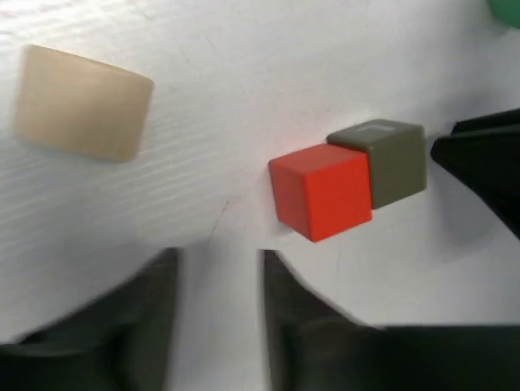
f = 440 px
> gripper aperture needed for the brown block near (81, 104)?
~1.1 in
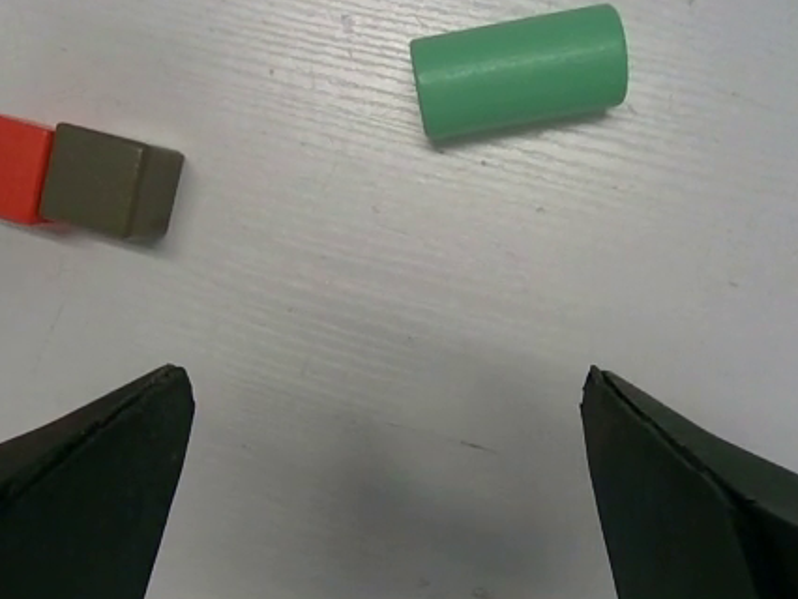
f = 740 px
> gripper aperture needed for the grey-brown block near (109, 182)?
~1.5 in
